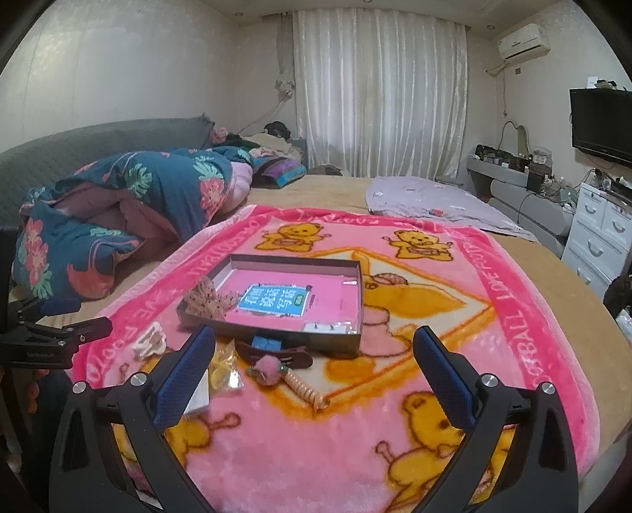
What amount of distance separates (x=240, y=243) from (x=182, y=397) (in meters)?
0.652

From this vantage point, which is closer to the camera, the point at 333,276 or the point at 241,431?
the point at 241,431

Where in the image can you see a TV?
[603,126]

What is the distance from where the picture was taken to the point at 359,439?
21.0 cm

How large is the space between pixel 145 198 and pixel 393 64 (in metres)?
2.897

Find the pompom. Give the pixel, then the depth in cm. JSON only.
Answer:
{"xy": [268, 369], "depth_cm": 26.9}

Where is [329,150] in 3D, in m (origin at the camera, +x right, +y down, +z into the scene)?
(0.163, -1.263, 2.729)

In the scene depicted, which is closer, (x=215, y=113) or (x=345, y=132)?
(x=215, y=113)

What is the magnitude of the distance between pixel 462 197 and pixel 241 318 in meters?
1.416

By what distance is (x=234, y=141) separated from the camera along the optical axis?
200.0 centimetres

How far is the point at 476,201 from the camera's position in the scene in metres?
1.212

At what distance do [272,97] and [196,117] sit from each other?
1056 mm

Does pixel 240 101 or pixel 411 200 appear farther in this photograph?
pixel 240 101

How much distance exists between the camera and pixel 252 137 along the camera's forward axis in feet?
7.538

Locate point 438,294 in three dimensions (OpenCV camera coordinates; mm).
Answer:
(251, 78, 452)

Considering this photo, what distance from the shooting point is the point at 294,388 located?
268mm

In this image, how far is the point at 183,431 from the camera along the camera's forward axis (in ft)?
0.664

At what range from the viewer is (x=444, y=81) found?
201.7cm

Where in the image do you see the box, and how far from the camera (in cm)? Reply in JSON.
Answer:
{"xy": [340, 341], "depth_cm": 32.5}

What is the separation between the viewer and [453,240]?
0.702 metres
